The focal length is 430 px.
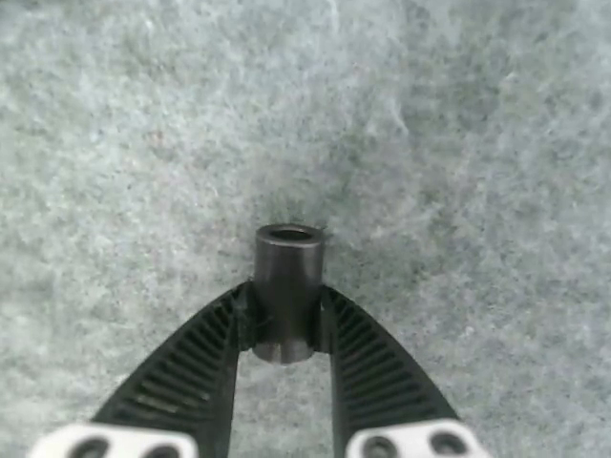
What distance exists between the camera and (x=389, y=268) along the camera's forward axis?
128 mm

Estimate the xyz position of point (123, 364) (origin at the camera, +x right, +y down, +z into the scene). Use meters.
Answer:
(-0.059, 0.042, 0.133)

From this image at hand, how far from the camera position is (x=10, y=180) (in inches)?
4.79

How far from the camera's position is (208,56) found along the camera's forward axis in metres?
0.115

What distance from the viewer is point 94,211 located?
0.124m

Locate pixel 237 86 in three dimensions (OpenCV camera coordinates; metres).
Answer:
(-0.021, -0.039, 0.117)

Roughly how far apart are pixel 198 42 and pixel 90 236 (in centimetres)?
6.3

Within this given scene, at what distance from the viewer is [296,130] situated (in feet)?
0.393

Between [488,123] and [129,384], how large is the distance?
0.109 meters

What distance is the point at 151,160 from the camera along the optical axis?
0.121 metres

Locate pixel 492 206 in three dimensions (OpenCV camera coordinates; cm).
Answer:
(5.1, -0.7, 12.4)

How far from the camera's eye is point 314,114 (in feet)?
0.389

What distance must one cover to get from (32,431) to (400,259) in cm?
12.9

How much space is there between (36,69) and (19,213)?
4.1cm

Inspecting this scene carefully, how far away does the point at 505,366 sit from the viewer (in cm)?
13.6

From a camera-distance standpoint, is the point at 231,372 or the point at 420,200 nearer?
the point at 231,372

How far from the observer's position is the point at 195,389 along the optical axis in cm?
8.7

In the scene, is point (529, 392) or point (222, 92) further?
point (529, 392)

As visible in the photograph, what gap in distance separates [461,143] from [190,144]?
0.076 m

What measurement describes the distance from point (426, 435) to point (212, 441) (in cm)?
3.8
